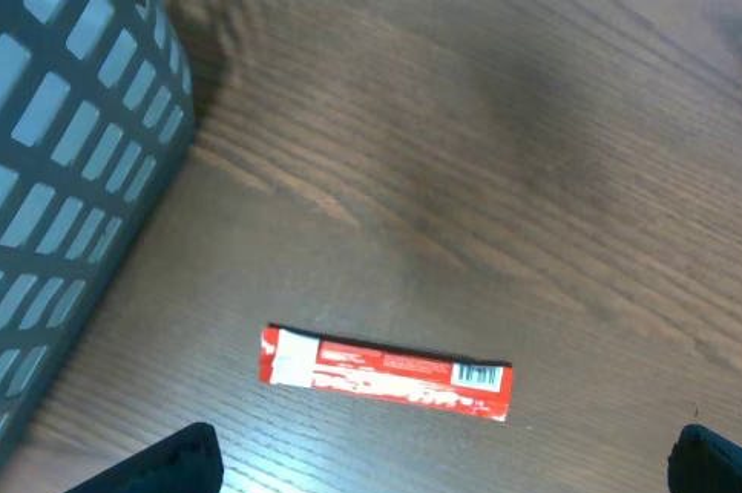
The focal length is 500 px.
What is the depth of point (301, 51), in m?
0.340
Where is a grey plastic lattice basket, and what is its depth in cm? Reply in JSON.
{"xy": [72, 106], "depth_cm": 19.5}
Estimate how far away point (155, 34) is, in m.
0.228
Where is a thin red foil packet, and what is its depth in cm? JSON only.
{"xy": [310, 360], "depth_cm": 31.2}
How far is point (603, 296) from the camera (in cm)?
34.1
